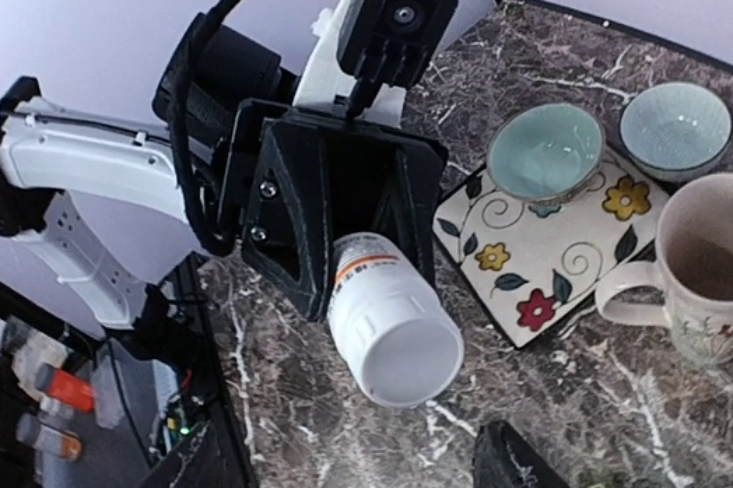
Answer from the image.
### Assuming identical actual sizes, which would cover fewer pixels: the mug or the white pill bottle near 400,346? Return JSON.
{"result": "the mug"}

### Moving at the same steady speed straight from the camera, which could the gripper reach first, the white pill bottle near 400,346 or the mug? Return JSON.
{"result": "the white pill bottle"}

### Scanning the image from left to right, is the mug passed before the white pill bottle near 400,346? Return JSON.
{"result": "no"}

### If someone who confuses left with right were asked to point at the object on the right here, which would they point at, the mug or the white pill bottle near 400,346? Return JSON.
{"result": "the white pill bottle"}

